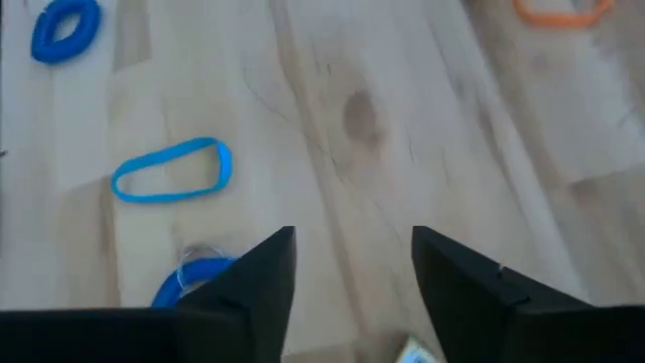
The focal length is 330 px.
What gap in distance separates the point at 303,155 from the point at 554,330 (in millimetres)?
135

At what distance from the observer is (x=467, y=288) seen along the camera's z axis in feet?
0.24

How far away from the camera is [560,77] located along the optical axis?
146 mm

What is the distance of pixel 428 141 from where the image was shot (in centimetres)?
15.6

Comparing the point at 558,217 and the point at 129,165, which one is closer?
the point at 558,217

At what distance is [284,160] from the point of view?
0.17m

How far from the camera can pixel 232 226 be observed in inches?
6.80

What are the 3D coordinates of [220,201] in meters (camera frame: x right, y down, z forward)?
(-0.059, 0.010, 0.177)

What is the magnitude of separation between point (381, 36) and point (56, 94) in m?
0.23

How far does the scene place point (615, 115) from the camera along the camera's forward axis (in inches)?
5.43

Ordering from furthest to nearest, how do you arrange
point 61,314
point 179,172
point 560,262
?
point 179,172 > point 560,262 > point 61,314

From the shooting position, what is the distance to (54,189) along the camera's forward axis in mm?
210

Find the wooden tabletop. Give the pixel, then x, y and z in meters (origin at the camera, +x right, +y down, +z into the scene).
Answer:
(423, 131), at (0.045, -0.024, 0.157)

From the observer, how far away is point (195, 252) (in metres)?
0.17

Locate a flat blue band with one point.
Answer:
(172,168)

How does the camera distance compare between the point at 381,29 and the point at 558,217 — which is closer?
the point at 558,217

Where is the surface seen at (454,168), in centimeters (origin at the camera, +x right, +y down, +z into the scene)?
(5.7, -0.6, 15.0)

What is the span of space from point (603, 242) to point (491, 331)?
4.03 inches
